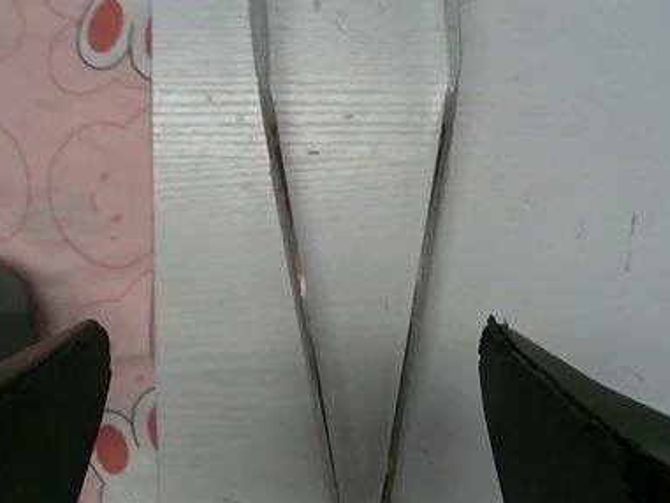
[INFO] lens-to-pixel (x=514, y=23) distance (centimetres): 29.8
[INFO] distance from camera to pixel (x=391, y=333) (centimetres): 30.2
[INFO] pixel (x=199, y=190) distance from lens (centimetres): 30.2
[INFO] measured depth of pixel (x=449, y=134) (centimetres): 29.8
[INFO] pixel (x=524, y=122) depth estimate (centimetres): 29.8
